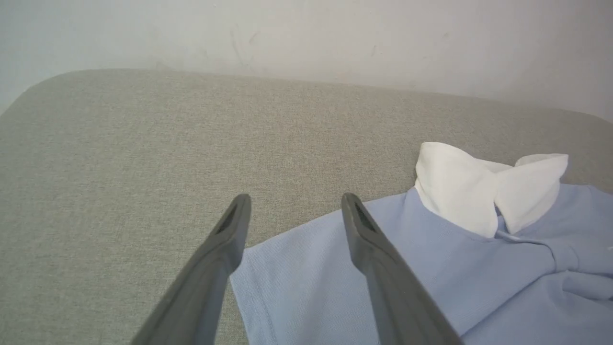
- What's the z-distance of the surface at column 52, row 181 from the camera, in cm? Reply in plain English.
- The z-distance from the camera to the surface at column 52, row 181 is 21.8 centimetres.
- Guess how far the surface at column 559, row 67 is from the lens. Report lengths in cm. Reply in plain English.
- Along the camera's viewing axis, the surface at column 559, row 67 is 48.7 centimetres out.
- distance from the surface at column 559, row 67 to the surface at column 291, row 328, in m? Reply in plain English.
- The straight-line distance between the surface at column 559, row 67 and the surface at column 291, row 328 is 0.738 metres.
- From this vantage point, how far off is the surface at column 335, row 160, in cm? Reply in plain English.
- From the viewpoint of this photo, the surface at column 335, row 160 is 26.5 centimetres away.
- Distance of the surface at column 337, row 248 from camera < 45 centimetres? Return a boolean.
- true
